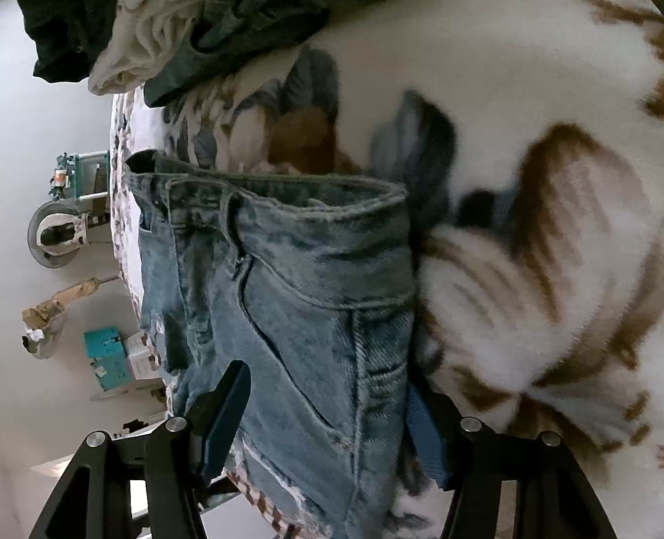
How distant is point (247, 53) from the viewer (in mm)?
125

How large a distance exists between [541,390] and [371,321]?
66 millimetres

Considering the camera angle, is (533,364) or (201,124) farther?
(201,124)

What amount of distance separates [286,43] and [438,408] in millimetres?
168

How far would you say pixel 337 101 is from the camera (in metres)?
0.10

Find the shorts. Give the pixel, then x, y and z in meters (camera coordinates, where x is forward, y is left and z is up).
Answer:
(287, 301), at (0.117, 0.018, -0.013)

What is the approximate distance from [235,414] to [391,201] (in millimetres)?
89

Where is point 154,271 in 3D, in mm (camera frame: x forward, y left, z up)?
(257, 178, 0)

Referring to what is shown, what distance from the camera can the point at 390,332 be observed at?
93mm

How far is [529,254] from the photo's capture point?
0.07m

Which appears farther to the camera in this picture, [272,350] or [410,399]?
[272,350]

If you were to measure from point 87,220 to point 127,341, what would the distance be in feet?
3.56

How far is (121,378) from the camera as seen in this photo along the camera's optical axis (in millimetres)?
1811

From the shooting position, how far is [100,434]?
0.06m

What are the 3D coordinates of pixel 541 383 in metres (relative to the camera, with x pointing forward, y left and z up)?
(0.073, -0.070, -0.036)

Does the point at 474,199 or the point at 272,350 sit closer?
the point at 474,199

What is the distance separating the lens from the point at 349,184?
0.317 feet

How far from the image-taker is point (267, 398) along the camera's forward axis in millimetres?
154
